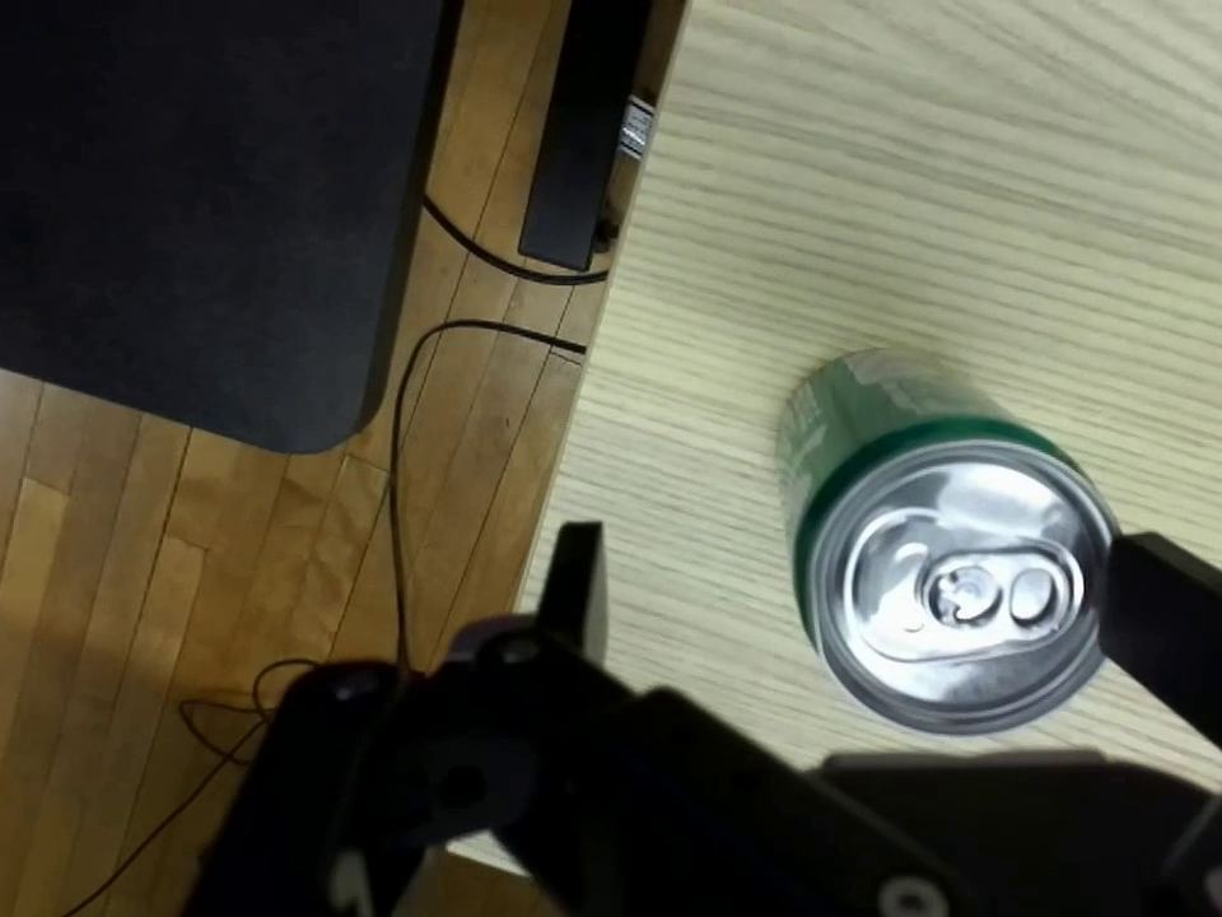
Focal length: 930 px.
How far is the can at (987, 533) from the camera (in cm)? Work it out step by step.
True size ≈ 5.5 cm
Endpoints: (791, 557), (1114, 519)
Apparent size = √((1114 − 791)² + (557 − 519)²) = 325 px
Depth = focal length × true size ÷ apparent size = 930 × 5.5 ÷ 325 = 15.7 cm
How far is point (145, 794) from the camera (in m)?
1.208
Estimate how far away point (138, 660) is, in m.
1.159
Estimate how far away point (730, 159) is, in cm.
24.4
